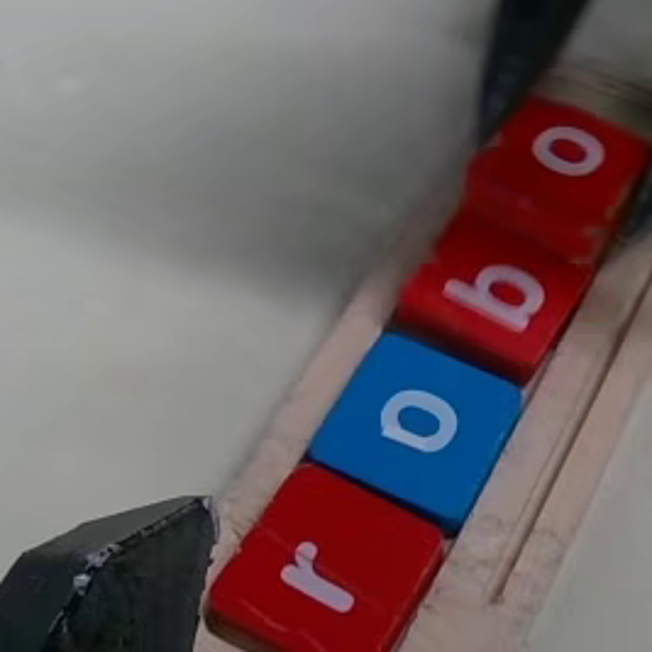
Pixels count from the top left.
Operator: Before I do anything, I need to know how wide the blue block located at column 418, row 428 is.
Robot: About 3.1 cm, judging by the image.
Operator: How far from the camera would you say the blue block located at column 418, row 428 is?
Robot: Roughly 17.5 cm from the viewpoint.
